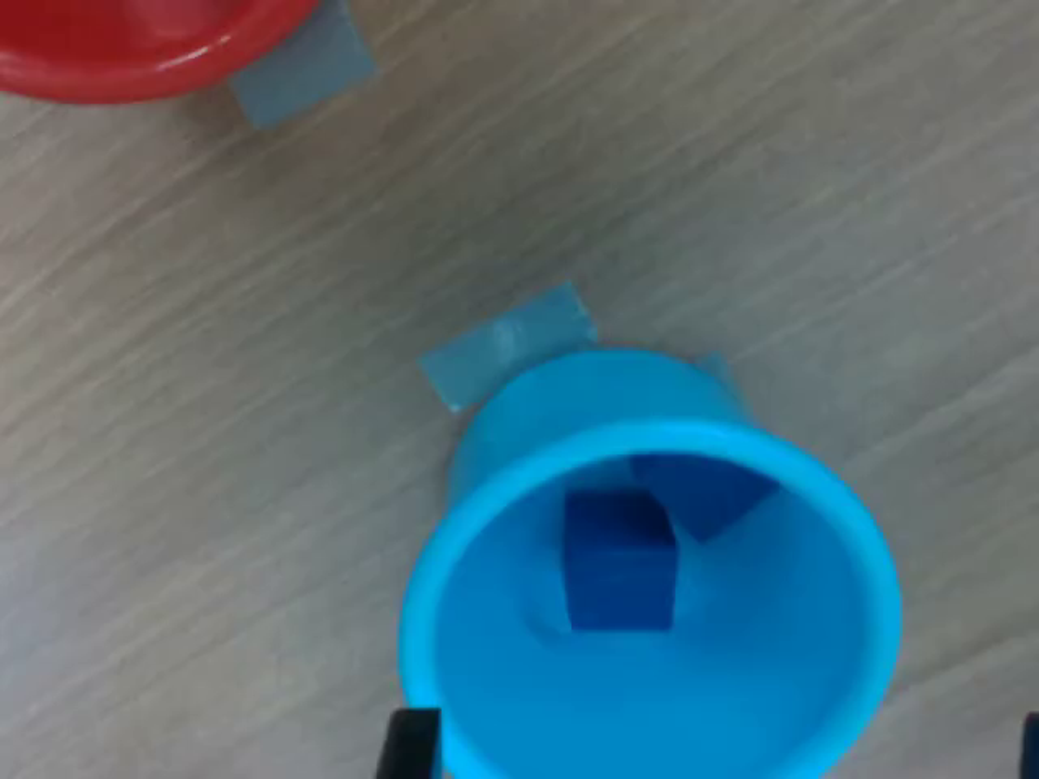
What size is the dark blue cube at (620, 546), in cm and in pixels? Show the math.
Physical size ≈ 3.4 cm
Edges: (620, 492), (620, 630)
Apparent size = 630 - 492 = 138 px
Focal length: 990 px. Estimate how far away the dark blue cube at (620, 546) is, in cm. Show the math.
Depth = focal length × physical size / apparent size = 990 × 3.4 / 138 = 24.4 cm
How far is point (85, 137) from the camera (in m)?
0.23
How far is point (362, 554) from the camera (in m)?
0.27
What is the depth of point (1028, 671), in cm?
29.6
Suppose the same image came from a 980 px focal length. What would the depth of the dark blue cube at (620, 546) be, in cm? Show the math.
Depth = focal length × physical size / apparent size = 980 × 3.4 / 138 = 24.1 cm
